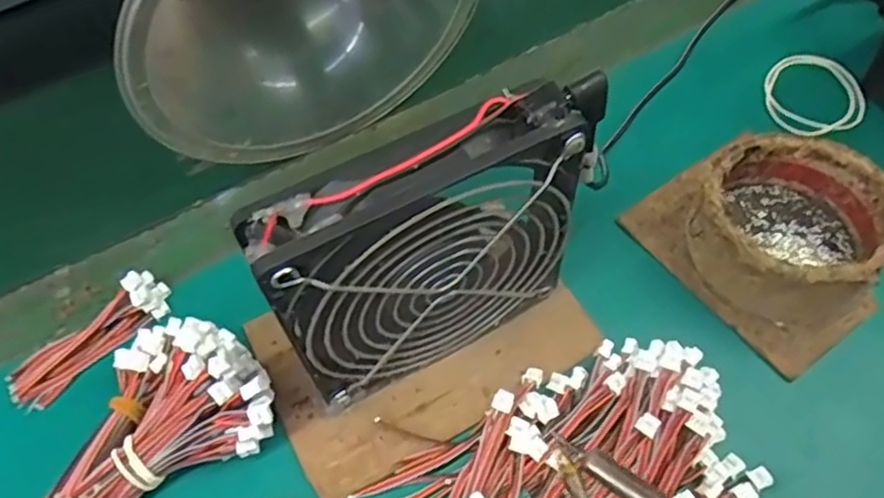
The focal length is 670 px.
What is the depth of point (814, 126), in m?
0.380
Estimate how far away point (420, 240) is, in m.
0.246
